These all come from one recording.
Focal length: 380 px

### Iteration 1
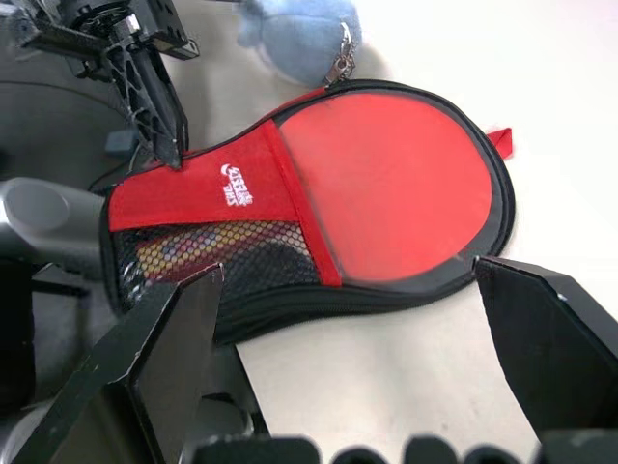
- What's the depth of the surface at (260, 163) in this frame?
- 10.3 inches

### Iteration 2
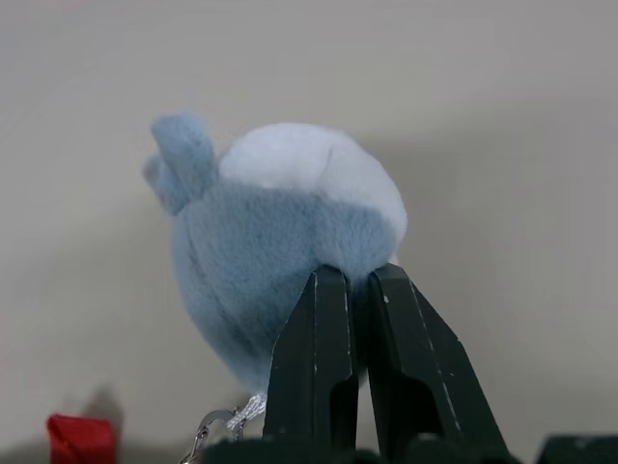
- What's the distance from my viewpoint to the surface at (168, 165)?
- 4.2 inches
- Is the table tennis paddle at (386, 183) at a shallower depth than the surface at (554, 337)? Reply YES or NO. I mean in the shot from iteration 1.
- NO
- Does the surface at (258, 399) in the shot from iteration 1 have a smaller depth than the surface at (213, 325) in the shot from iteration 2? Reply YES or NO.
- NO
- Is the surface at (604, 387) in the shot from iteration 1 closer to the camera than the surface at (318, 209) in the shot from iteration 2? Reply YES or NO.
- YES
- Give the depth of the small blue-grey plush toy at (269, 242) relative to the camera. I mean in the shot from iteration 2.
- 3.6 inches
